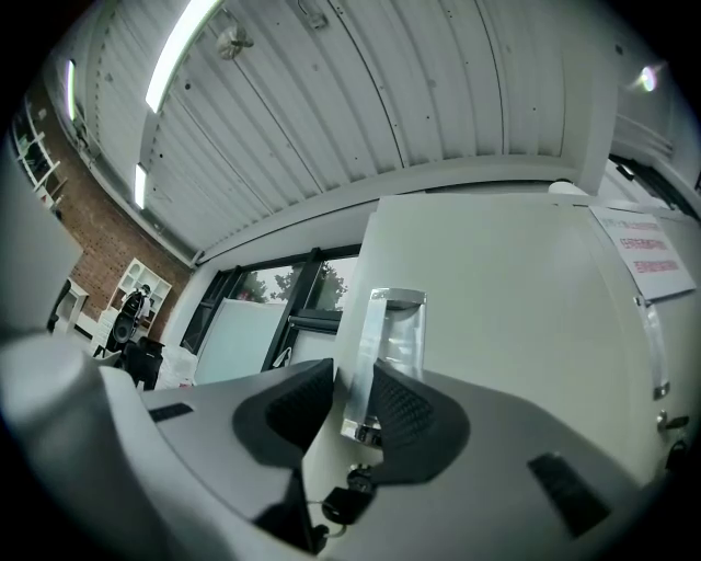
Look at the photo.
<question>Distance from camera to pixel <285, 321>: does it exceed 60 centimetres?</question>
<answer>yep</answer>
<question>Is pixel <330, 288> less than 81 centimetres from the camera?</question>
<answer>nope</answer>
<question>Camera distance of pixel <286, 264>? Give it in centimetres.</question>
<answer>Maybe 183.4 centimetres.</answer>
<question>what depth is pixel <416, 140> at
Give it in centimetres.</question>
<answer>I'd estimate 88.2 centimetres.</answer>
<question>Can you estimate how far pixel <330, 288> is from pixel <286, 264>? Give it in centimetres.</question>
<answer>About 80.1 centimetres, straight-line.</answer>
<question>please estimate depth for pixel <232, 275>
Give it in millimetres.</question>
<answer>It's roughly 2352 millimetres from the lens.</answer>
